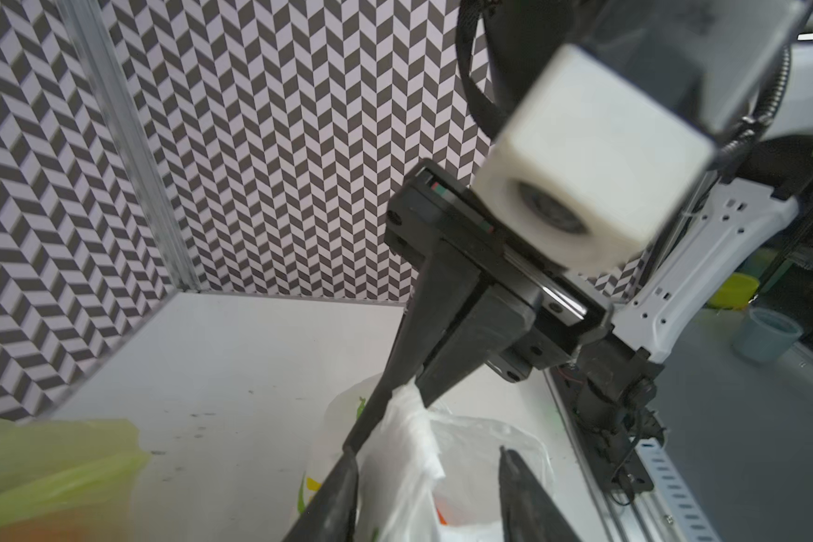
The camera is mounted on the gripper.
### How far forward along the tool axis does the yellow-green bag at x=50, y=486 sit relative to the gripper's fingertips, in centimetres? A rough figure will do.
That'd be 8 cm.

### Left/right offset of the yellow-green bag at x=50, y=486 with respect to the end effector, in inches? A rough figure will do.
About 11 in to the left, I think.

